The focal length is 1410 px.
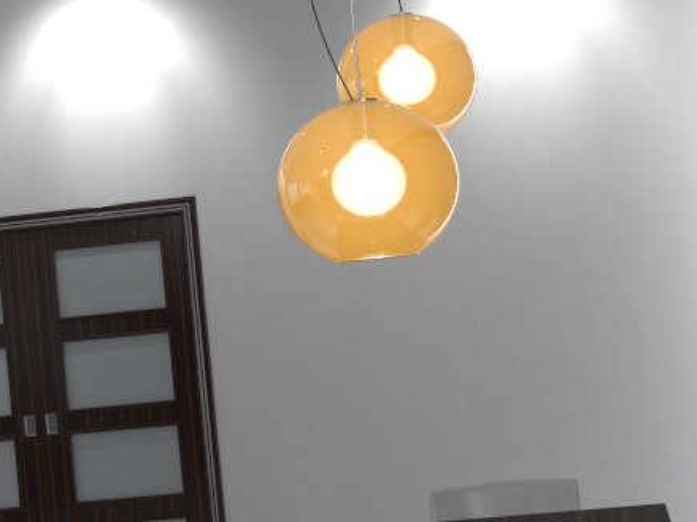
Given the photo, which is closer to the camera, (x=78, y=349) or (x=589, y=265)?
(x=589, y=265)

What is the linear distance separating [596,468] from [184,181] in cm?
239

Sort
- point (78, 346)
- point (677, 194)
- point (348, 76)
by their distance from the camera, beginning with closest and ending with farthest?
point (348, 76) < point (677, 194) < point (78, 346)

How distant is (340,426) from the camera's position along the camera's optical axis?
6.69 metres

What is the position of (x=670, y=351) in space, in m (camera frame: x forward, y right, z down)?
(6.43, 1.49, 0.42)

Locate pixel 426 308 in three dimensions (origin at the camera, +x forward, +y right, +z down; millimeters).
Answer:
(6631, 368, 225)

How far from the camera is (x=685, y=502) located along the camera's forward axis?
6402mm

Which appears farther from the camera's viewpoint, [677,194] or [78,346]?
[78,346]

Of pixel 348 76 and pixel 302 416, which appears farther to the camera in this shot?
pixel 302 416

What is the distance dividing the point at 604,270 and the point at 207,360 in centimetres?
194

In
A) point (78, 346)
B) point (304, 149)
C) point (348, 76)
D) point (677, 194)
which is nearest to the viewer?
point (304, 149)

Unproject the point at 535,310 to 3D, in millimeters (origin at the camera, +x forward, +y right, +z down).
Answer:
(6540, 876, 230)

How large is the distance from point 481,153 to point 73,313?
2.14 metres

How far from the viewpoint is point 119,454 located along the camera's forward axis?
6.91 metres

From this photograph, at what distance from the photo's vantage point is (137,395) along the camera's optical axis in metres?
6.91

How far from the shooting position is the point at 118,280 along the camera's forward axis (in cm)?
693

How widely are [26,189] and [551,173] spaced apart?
2.56m

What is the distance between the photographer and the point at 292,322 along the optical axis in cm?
674

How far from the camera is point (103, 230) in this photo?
693cm

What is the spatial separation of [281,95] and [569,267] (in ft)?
5.24

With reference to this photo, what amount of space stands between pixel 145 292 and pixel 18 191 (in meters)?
0.80

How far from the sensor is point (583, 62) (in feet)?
21.4

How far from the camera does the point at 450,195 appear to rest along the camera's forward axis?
2.68 m
